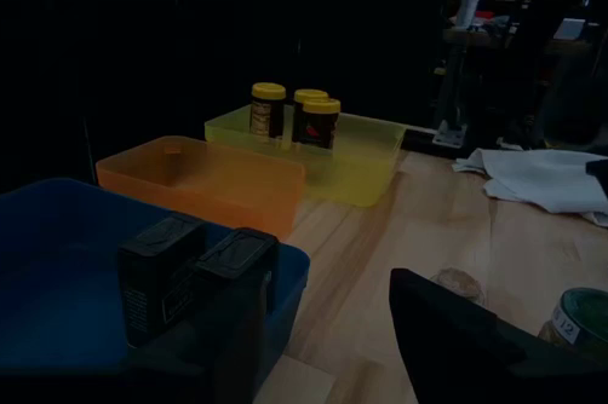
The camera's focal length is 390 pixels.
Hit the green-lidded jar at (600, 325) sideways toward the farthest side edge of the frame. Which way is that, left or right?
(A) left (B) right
(A)
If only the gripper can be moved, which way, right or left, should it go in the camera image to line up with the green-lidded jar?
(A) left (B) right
(B)
